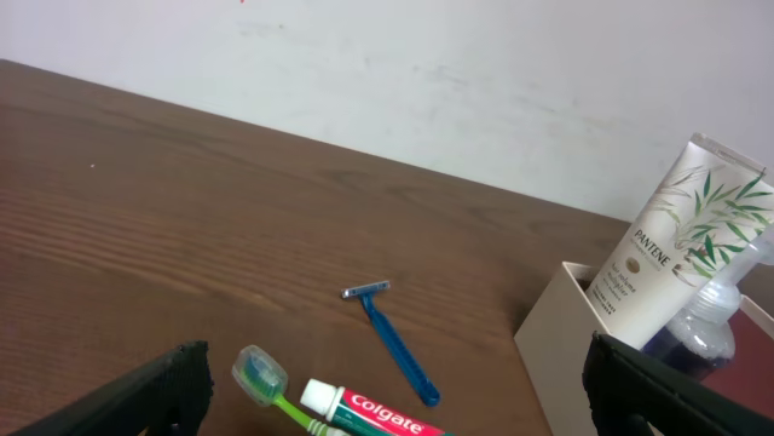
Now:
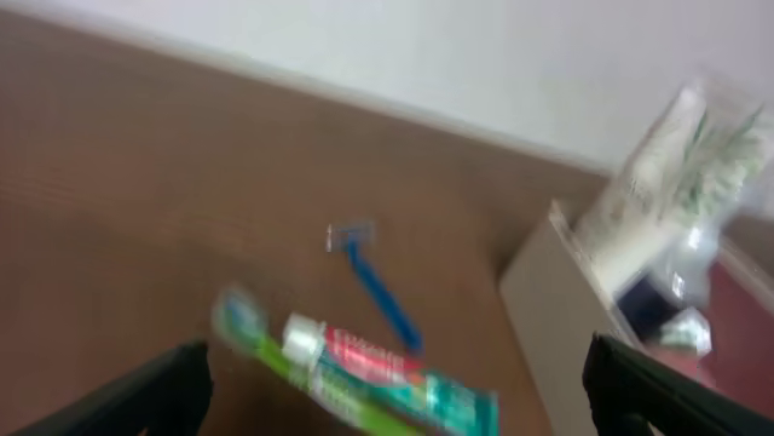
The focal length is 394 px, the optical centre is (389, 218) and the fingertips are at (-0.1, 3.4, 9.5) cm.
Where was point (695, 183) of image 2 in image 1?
[710, 232]
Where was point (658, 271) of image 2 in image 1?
[679, 321]
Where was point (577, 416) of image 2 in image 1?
out of view
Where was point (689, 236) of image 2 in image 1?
[709, 284]
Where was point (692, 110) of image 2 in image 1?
[701, 163]
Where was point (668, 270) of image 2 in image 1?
[689, 321]
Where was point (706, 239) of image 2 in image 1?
[727, 286]
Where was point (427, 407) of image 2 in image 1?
out of view
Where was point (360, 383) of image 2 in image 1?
out of view
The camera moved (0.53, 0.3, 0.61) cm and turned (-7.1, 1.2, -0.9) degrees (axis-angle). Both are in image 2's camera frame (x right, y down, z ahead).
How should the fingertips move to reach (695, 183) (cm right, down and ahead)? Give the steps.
Same point in image 1: (710, 232)
Lens distortion: small
With the camera's turn undone = (710, 232) rotated by (7.1, -1.2, 0.9) degrees = (697, 188)
Disparity in y = 188 - 183 = 5 px, too small to triangulate
Depth: about 21.5 cm
Right of the camera: about 16.9 cm
Down from the camera: about -1.9 cm
From the fingertips = (right, down, depth) - fingertips = (16.9, -1.9, 21.5) - (-0.1, 3.4, 9.5) = (17.0, -5.3, 12.0) cm
Would closing now pinch that exact spot? no
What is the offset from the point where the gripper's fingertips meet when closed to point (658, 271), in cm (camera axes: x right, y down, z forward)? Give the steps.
Same point in image 1: (679, 321)
Lens distortion: small
With the camera's turn undone = (679, 321) rotated by (7.1, -1.2, 0.9) degrees = (658, 273)
Disparity in y = 273 - 271 = 2 px, too small to triangulate
Depth: about 26.1 cm
Right of the camera: about 18.0 cm
Down from the camera: about 3.6 cm
From the fingertips = (right, down, depth) - fingertips = (18.0, 3.6, 26.1) - (-0.1, 3.4, 9.5) = (18.1, 0.2, 16.6) cm
Would closing now pinch that exact spot? no
